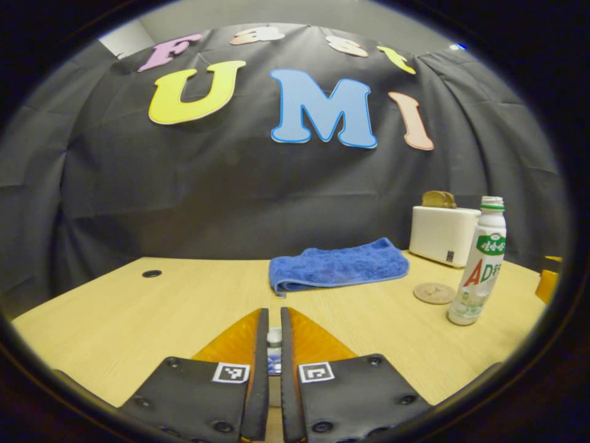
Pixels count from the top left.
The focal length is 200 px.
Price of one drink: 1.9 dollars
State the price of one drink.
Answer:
One drink costs 1.9 dollars.
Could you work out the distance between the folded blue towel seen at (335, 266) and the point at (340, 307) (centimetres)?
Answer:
13.3
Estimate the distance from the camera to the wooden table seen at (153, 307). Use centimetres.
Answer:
25.6
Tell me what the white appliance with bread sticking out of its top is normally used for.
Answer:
It is used for toasting slices of bread.
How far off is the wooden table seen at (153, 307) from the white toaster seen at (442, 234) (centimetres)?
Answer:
68.5
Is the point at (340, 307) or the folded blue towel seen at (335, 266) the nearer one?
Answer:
point at (340, 307)
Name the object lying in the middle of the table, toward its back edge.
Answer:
It is a blue cloth towel.
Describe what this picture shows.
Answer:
A two-fingered gripper points at a light wooden table holding several household items, with colourful letters on a dark cloth backdrop behind it.
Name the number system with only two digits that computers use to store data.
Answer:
Binary
